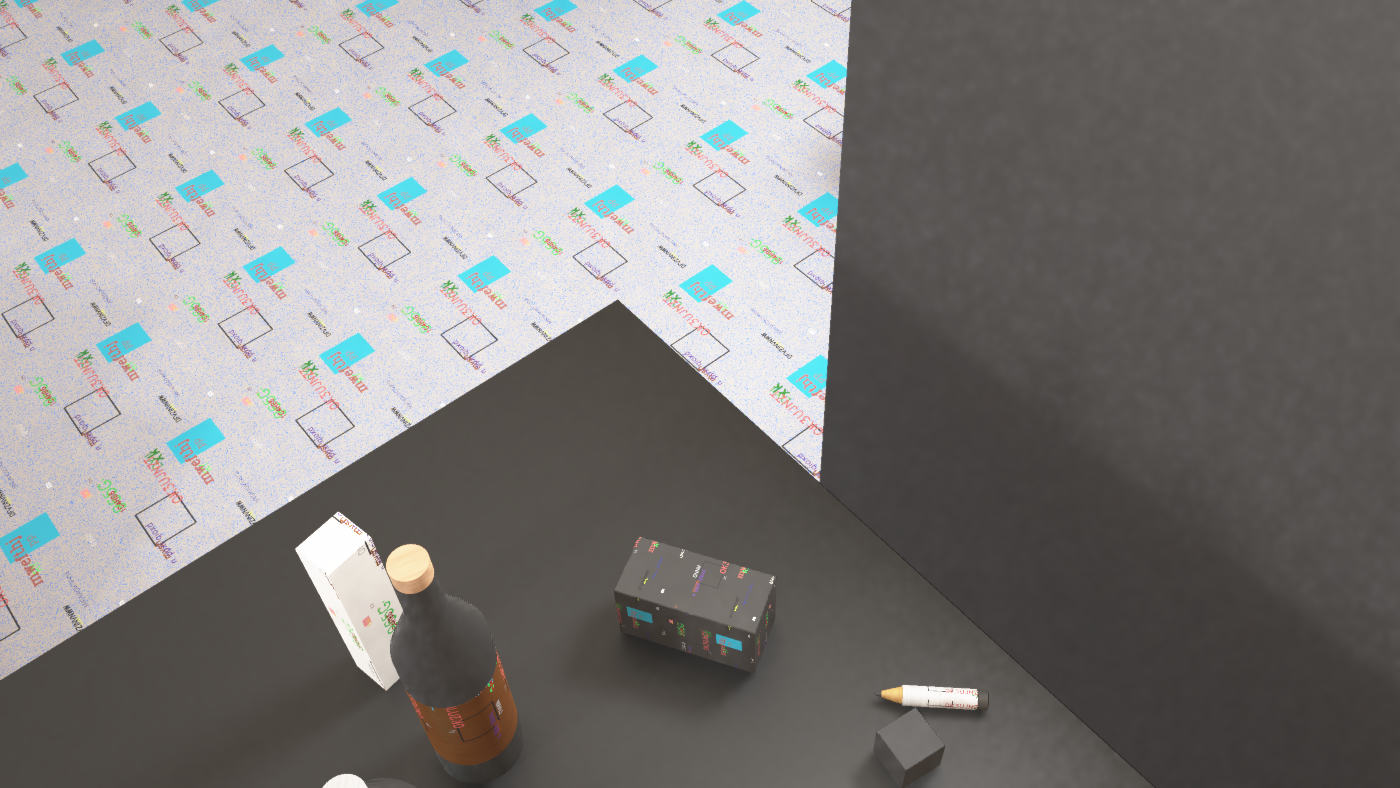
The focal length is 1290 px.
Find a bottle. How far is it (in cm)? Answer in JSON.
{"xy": [452, 673], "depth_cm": 95.5}
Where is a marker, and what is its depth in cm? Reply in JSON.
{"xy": [938, 697], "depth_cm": 111.9}
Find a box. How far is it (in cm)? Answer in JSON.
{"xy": [696, 604], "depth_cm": 111.8}
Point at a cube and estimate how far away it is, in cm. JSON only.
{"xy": [908, 748], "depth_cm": 106.7}
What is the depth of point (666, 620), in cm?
113.8
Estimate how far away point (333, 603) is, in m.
1.059
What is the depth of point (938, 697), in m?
1.119
